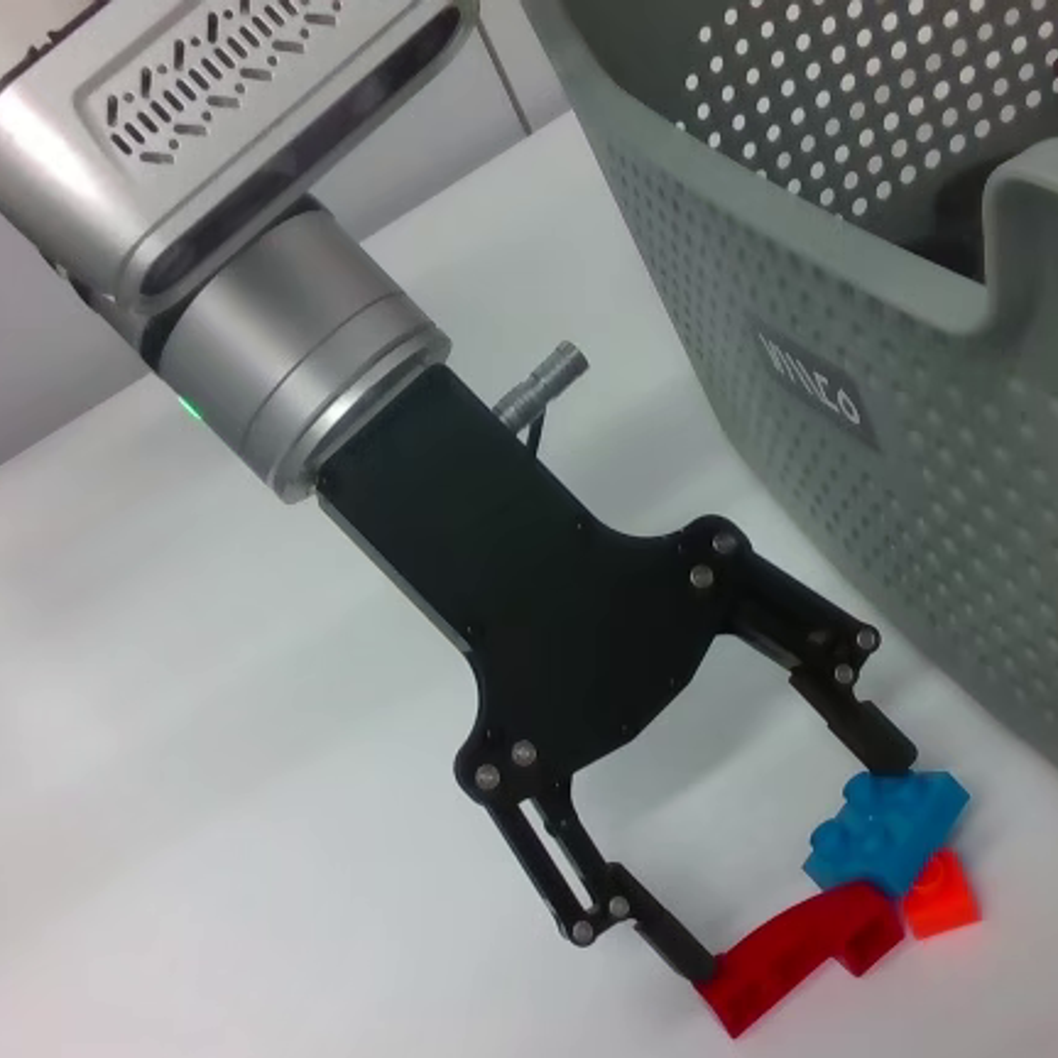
Q1. What length does the blue block at pixel (892, 821) have, in inches?
A1. 1.3 in

Q2. Hey, how wide's the blue block at pixel (892, 821), in inches?
A2. 0.9 in

